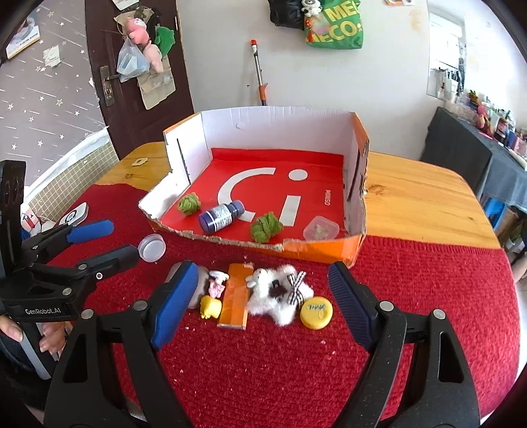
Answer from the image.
Planning a pinch grasp on the glossy purple plastic bottle: how wide is it?
Answer: 3.0 centimetres
longest dimension the glossy purple plastic bottle
Answer: 6.4 centimetres
Distance between the glossy purple plastic bottle located at x=221, y=217 and the box located at x=280, y=138 please
Answer: 20.5 centimetres
Say the depth of the fluffy white plush toy.
Answer: 18.4 centimetres
What distance separates the box from the camera?
Answer: 36.6 centimetres
